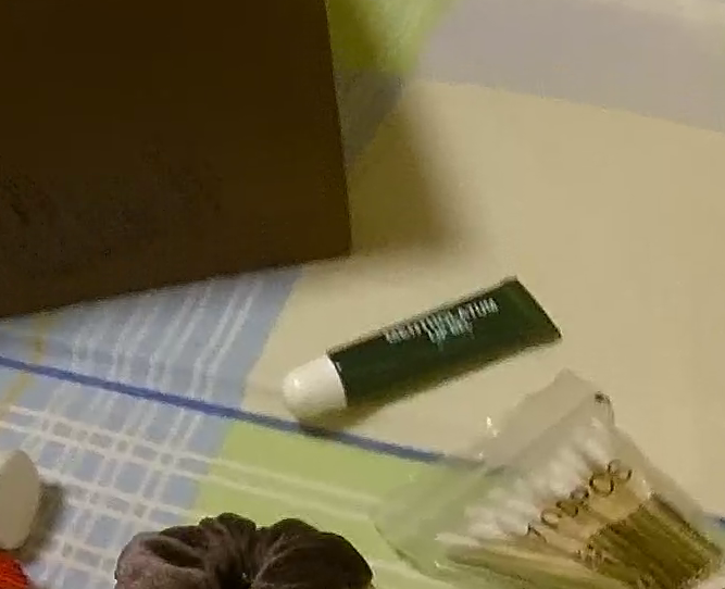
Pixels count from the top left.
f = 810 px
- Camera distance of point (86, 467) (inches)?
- About 8.6 in from the camera.
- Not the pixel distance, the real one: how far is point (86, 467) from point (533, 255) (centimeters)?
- That's roughly 15.4 cm.
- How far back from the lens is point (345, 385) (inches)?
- Depth: 8.5 in.
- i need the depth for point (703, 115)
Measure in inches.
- 12.2 in or so.
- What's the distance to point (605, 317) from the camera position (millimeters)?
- About 242 mm from the camera.
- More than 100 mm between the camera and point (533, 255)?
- yes
